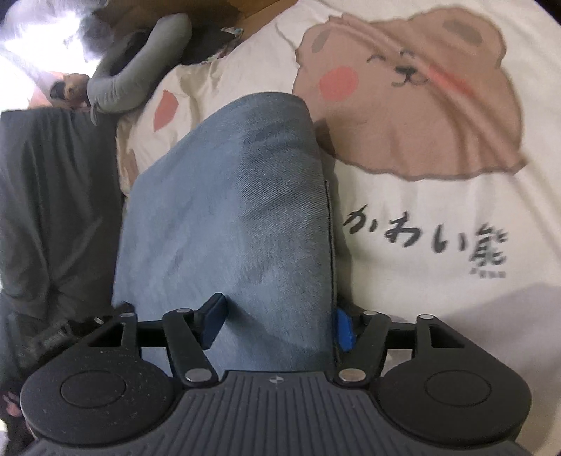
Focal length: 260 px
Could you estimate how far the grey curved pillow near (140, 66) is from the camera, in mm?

Approx. 339 mm

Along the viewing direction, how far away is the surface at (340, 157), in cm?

Approx. 15.9 cm

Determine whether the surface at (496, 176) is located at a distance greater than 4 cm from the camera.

Yes

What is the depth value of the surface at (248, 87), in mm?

Approx. 258 mm

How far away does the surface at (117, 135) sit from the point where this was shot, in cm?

Approx. 45.2 cm

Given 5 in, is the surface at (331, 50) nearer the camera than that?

No

